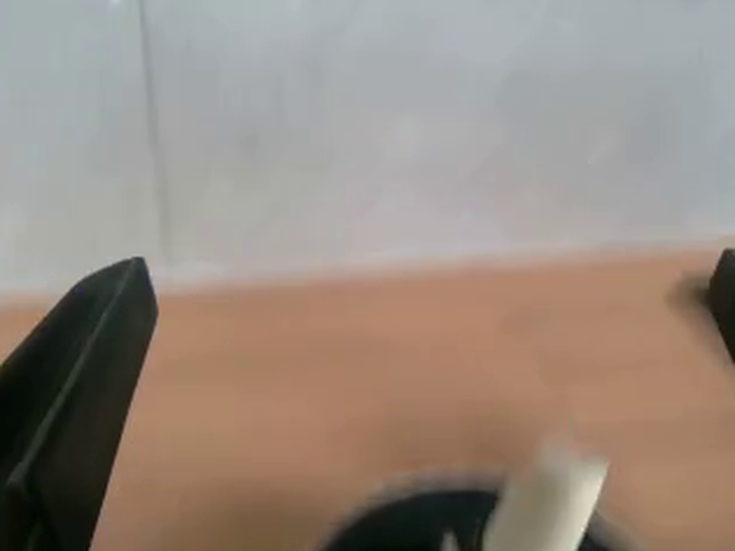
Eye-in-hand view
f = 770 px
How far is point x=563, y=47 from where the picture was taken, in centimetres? ~71.9 cm.
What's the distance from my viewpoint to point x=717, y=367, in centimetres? ~74.3 cm.
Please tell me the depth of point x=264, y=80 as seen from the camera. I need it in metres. ~0.659 m.
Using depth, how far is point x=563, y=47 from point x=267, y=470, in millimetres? ~470 mm.
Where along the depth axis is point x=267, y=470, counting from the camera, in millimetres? ~561 mm.
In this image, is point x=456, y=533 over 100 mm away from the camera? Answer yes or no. Yes.
